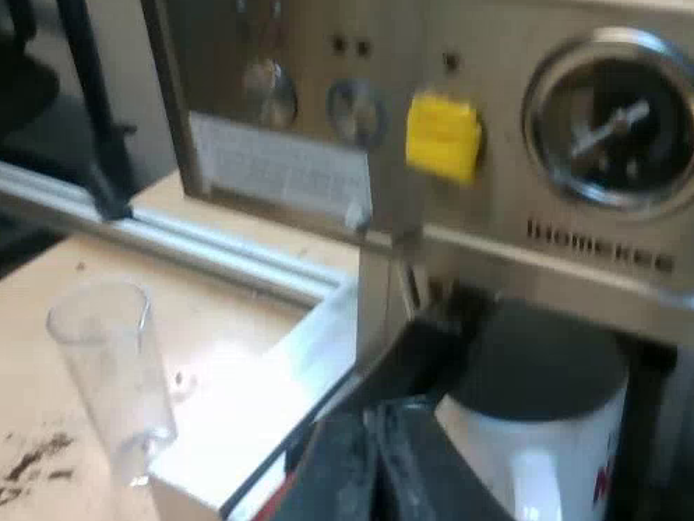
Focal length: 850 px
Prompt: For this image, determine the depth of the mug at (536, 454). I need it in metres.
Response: I'd say 0.32 metres.

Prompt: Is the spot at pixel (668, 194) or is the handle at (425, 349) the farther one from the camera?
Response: I think the handle at (425, 349).

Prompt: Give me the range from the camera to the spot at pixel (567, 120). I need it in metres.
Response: Maybe 0.21 metres.

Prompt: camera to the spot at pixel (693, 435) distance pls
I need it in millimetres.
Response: Close to 380 millimetres.

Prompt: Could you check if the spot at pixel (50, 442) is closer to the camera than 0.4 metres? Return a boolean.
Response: false

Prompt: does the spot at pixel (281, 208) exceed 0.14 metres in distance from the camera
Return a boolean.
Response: true

